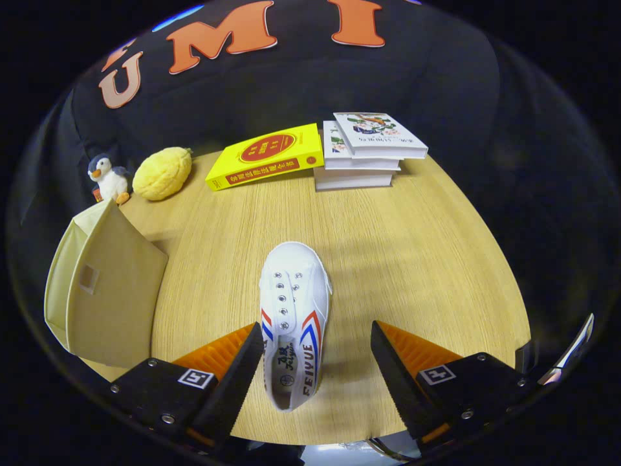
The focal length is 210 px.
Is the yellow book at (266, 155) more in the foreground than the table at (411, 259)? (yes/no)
no

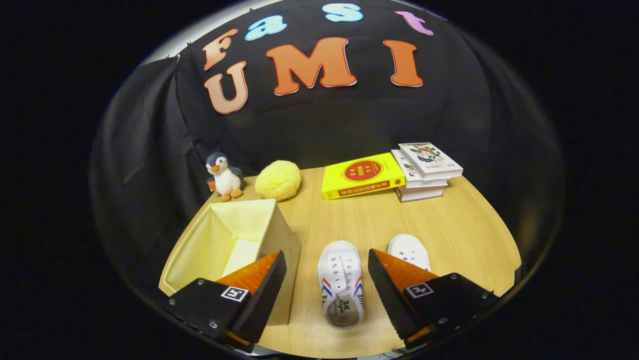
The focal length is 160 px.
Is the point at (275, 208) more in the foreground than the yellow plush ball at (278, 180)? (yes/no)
yes

